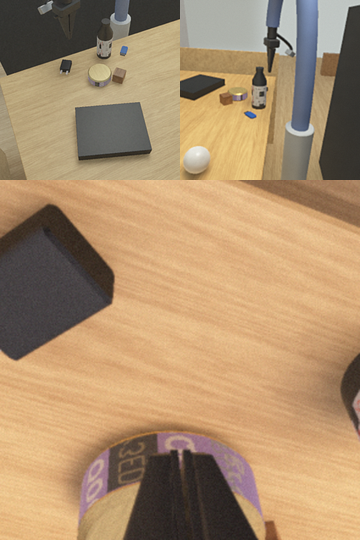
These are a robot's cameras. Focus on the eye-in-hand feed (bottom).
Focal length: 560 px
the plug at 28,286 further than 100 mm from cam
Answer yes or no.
Yes.
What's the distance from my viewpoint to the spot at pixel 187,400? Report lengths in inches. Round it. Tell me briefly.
The depth of the spot at pixel 187,400 is 10 in.
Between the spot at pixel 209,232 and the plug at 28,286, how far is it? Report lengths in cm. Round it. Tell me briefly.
distance from the plug at 28,286 to the spot at pixel 209,232 is roughly 7 cm
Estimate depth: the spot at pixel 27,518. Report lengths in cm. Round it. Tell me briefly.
The estimated depth of the spot at pixel 27,518 from the camera is 30 cm.
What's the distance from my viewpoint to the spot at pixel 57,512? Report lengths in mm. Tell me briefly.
From the lens, the spot at pixel 57,512 is about 294 mm away.
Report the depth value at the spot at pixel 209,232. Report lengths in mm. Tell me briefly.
The range from the camera to the spot at pixel 209,232 is 196 mm.
